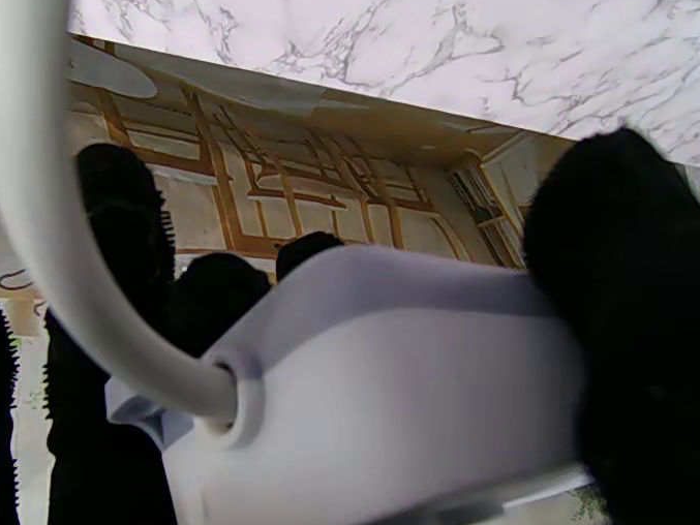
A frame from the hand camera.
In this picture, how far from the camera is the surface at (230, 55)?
45.1 centimetres
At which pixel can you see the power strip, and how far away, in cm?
(385, 404), 6.9 centimetres
